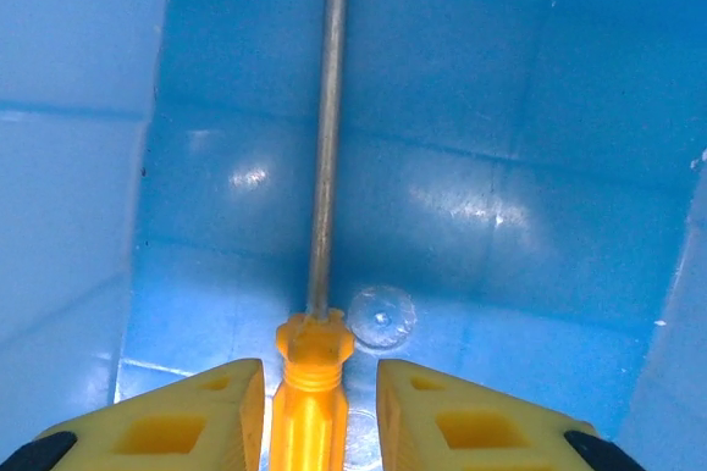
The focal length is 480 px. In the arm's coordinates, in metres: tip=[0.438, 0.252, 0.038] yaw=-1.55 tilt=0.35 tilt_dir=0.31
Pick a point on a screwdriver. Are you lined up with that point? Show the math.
Screwdriver: at (311, 416)
Spot straight below the gripper: (324, 365)
Offset right in the picture ~ -0.002 m
Offset up in the picture ~ -0.012 m
Picture right, in the arm's axes = (cos(yaw), sin(yaw)) = (cos(-1.55), sin(-1.55)) = (0.021, -1.000)
Picture up, in the arm's axes = (-sin(yaw), cos(yaw)) = (1.000, 0.021)
Move = offset right * picture right + offset up * picture up = -0.002 * (0.021, -1.000) + (-0.012) * (1.000, 0.021) = (-0.012, 0.002) m
Target = tip + move = (0.438, 0.252) + (-0.012, 0.002) = (0.426, 0.254) m
Length of the move = sqrt((-0.012)**2 + 0.002**2) = 0.012 m
Lined up (within 0.02 m)? 0.012 < 0.02, so yes
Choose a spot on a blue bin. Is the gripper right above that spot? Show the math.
Blue bin: at (476, 148)
Spot straight below the gripper: (324, 365)
Offset right in the picture ~ 0.033 m
Offset up in the picture ~ 0.045 m
Picture right, in the arm's axes = (cos(yaw), sin(yaw)) = (cos(-1.55), sin(-1.55)) = (0.021, -1.000)
Picture up, in the arm's axes = (-sin(yaw), cos(yaw)) = (1.000, 0.021)
Move = offset right * picture right + offset up * picture up = 0.033 * (0.021, -1.000) + 0.045 * (1.000, 0.021) = (0.046, -0.032) m
Target = tip + move = (0.438, 0.252) + (0.046, -0.032) = (0.484, 0.220) m
Length of the move = sqrt(0.046**2 + (-0.032)**2) = 0.056 m
Lined up (within 0.02 m)? 0.056 >= 0.02, so no
